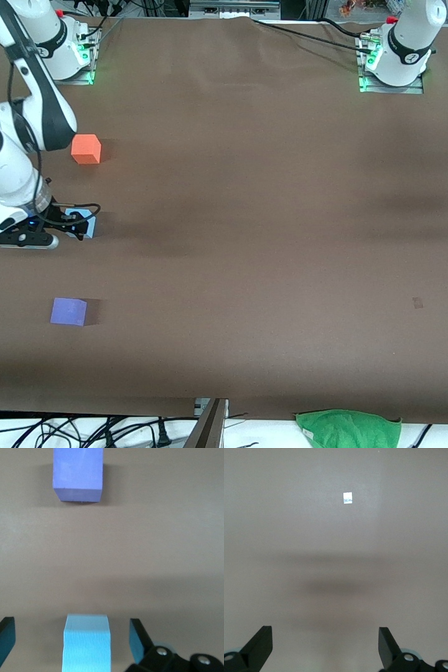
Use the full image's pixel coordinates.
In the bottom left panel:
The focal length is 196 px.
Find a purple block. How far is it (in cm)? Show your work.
Pixel: (78, 470)
Opposite edges: (53, 469), (103, 471)
Apparent size = sqrt((103 - 53)^2 + (471 - 469)^2) = 50 px
True size ≈ 6.0 cm
Distance = focal length * true size / apparent size = 196 * 6.0 / 50 = 23.5 cm
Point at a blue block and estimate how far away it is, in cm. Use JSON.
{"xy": [87, 644], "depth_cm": 21.4}
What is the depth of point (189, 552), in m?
0.295
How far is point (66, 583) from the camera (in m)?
0.294
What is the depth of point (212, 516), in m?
0.295
